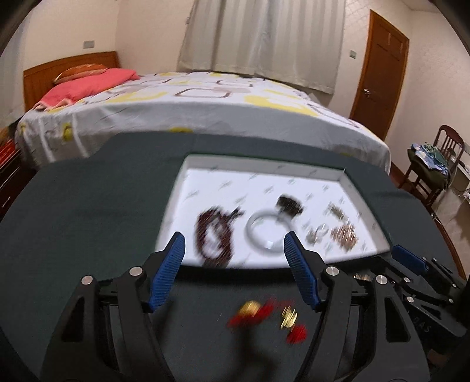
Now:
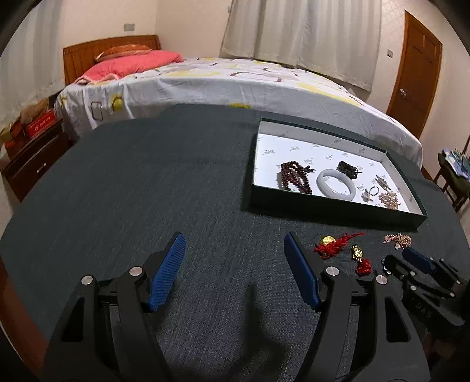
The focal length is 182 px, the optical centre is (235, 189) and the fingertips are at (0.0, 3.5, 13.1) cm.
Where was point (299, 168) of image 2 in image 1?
[223, 216]
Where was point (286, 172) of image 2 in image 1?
[203, 225]
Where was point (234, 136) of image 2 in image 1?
[161, 175]
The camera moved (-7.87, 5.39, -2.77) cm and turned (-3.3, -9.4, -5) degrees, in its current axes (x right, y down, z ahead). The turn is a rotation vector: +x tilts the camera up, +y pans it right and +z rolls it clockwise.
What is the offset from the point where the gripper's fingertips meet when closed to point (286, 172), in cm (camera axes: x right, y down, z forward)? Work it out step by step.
Same point in image 1: (203, 225)
Lens distortion: small
With the camera's turn undone = (203, 225) rotated by (3.3, 9.4, 5) degrees = (231, 212)
Shift in x = 231 - 286 = -55 px
Pixels from centre = 231 - 235 = -4 px
Depth = (focal length * move right - pixels from centre * move ahead) / shift = (182 * (-7.87) - (-4) * (-2.77)) / (-55) = (-1432.34 - 11.08) / (-55) = -1443.42 / (-55) = 26.2 cm
Right of the camera ~ 7.7 cm
Down from the camera ~ -2.6 cm
From the fingertips = (right, down, depth) - fingertips = (7.7, -2.6, 26.2) - (0.0, 3.5, 13.1) = (7.7, -6.1, 13.1) cm
Is that point where the fingertips would close? no
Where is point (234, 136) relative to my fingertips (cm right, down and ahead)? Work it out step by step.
Same point in image 1: (161, 175)
Lens distortion: too large to triangulate
Estimated depth ~ 34.1 cm
Right of the camera ~ -0.1 cm
Down from the camera ~ -10.3 cm
From the fingertips = (right, down, depth) - fingertips = (-0.1, -10.3, 34.1) - (0.0, 3.5, 13.1) = (-0.1, -13.8, 21.0) cm
Is that point where the fingertips would close? no
